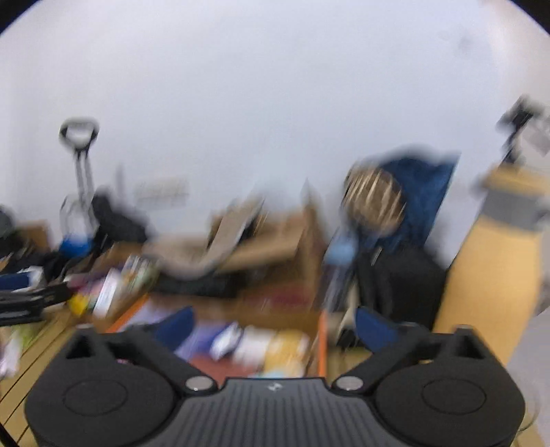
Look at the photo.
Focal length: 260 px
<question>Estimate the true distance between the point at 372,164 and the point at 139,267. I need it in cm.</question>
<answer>Around 73.9 cm, point to point.</answer>
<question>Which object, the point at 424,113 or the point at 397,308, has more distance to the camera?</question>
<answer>The more distant is the point at 424,113.</answer>
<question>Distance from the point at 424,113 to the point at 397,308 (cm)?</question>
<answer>Roughly 70.7 cm.</answer>
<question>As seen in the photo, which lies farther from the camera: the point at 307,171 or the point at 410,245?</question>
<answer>The point at 307,171 lies farther out.</answer>
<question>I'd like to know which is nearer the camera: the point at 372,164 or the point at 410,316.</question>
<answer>The point at 410,316, it seems.</answer>
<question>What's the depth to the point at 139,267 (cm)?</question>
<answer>Somewhere near 61.4 cm.</answer>
